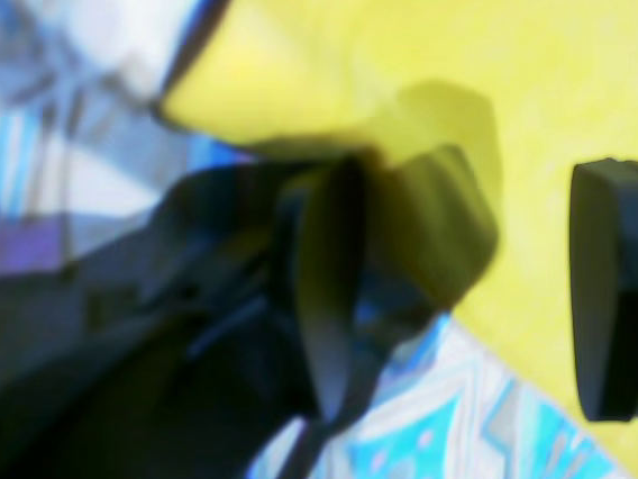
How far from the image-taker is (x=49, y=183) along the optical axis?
0.320 feet

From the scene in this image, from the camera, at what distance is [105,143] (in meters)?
0.099

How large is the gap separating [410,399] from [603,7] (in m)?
0.096

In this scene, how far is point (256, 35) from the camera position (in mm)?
103

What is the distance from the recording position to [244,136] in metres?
0.100

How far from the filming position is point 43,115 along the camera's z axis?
9.5cm

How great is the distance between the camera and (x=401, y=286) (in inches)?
4.91

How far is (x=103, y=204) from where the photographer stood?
0.101m

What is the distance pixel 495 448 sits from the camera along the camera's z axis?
0.149 metres

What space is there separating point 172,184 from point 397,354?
5.7cm

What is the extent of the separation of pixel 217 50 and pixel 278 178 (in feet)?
0.070

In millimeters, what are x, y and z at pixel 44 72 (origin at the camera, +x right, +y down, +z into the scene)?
(-35, -22, 93)

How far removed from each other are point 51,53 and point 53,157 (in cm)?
1.4

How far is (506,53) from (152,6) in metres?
0.062

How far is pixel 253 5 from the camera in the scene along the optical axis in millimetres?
102

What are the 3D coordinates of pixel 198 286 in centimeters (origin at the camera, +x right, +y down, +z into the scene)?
(-1.5, 0.6, 8.6)

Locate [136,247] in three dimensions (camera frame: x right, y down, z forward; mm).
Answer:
(-26, 1, 102)

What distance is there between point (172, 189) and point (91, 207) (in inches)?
0.43
